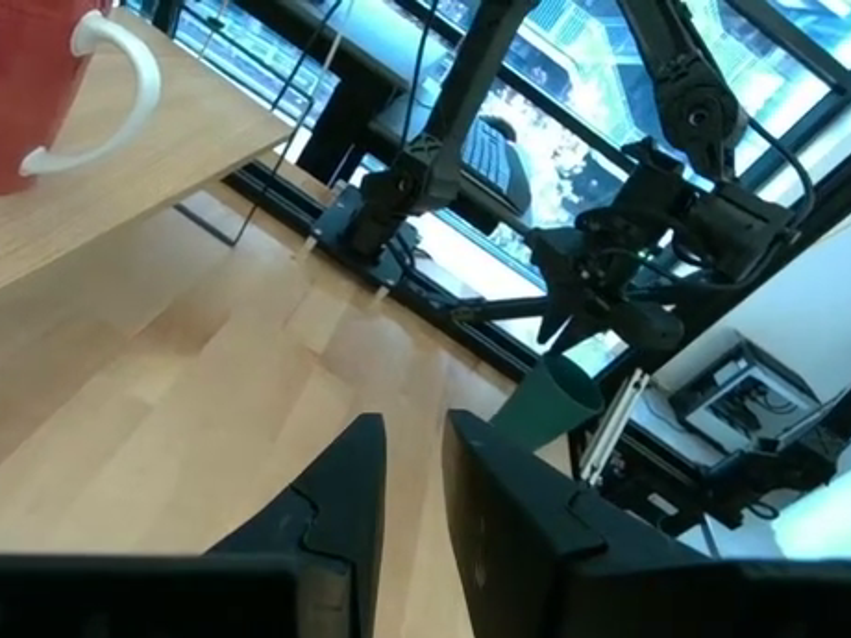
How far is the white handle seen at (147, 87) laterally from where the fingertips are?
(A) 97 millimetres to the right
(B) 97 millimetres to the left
B
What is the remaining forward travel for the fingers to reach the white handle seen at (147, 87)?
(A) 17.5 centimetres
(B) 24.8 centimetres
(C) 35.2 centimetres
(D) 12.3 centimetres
A
